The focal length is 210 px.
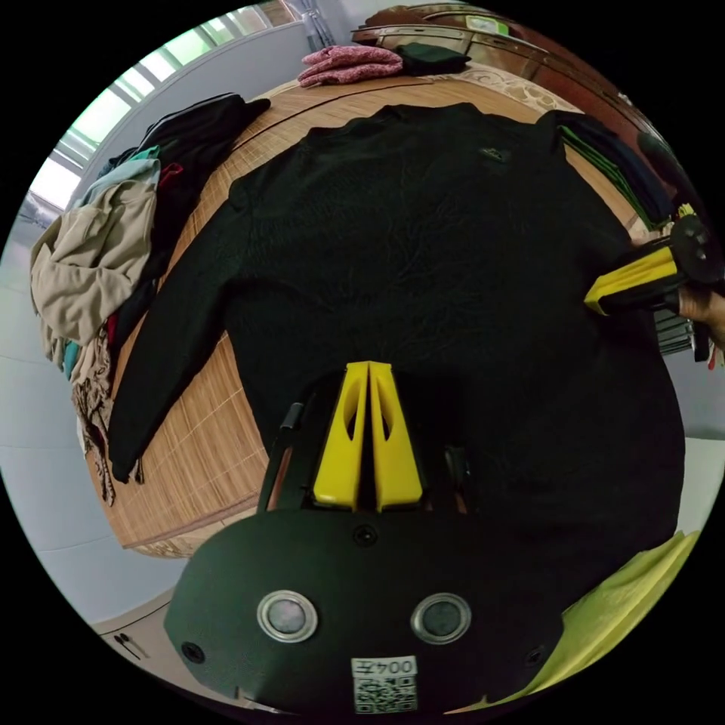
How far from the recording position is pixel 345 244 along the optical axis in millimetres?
218

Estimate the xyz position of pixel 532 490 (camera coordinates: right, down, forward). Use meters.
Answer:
(0.182, 0.133, 0.164)

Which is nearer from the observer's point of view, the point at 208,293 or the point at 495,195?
the point at 495,195

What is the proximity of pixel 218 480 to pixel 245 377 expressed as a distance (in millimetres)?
151

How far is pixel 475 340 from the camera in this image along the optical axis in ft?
0.611

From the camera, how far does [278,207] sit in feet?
0.804

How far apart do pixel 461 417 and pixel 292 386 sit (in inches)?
6.69

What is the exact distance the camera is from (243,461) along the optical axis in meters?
0.220

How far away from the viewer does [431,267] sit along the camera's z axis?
200 millimetres

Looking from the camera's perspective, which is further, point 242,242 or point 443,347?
point 242,242

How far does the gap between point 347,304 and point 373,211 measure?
0.422 ft

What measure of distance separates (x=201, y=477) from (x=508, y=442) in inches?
15.44

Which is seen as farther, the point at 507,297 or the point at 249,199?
the point at 249,199

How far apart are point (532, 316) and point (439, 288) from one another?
0.107m

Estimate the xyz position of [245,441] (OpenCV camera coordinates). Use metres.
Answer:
(-0.142, 0.088, 0.223)

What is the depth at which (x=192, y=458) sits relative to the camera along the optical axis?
0.770ft

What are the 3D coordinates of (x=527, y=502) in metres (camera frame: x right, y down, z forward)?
(0.180, 0.148, 0.163)

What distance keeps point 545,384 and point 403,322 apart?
16.4cm

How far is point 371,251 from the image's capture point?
0.212 meters

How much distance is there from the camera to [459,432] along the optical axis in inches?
7.16

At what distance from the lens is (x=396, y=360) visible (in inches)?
7.73
